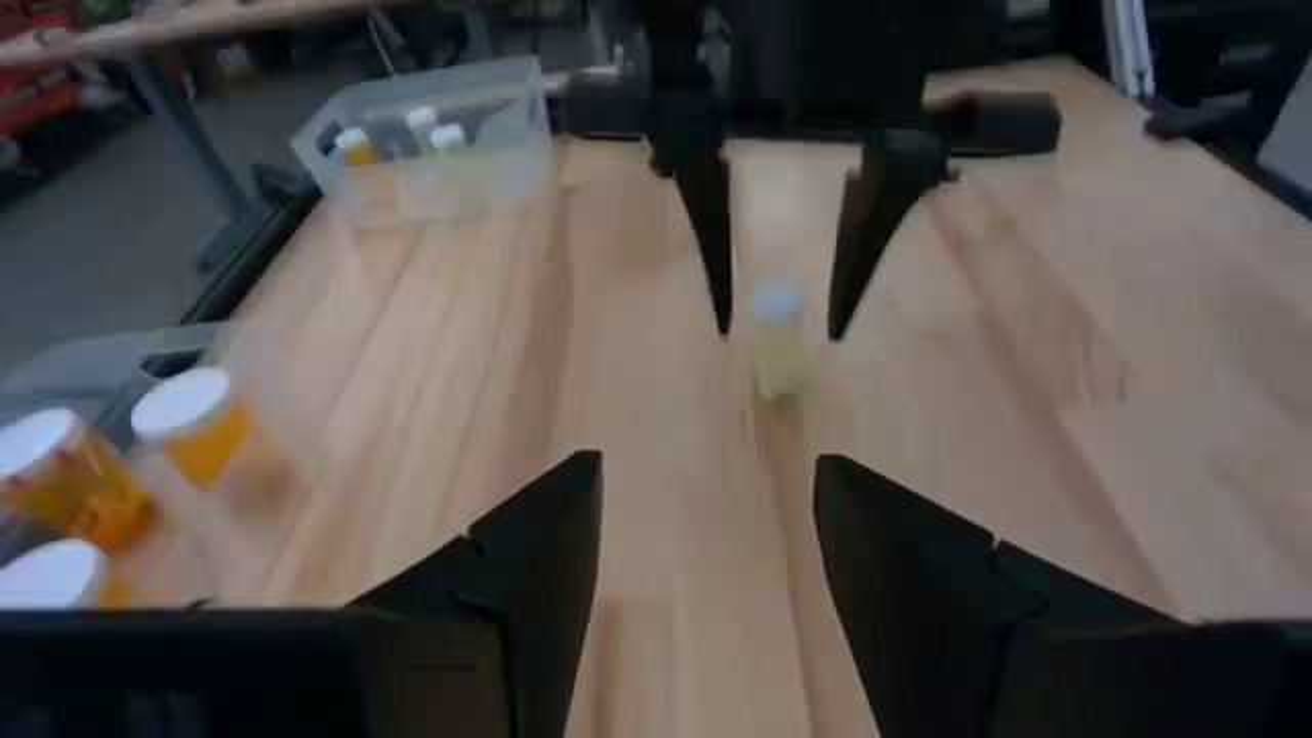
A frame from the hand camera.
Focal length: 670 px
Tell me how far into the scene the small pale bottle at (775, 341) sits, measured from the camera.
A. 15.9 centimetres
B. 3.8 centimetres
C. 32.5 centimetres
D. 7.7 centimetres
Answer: C
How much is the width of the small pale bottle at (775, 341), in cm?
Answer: 2.5 centimetres
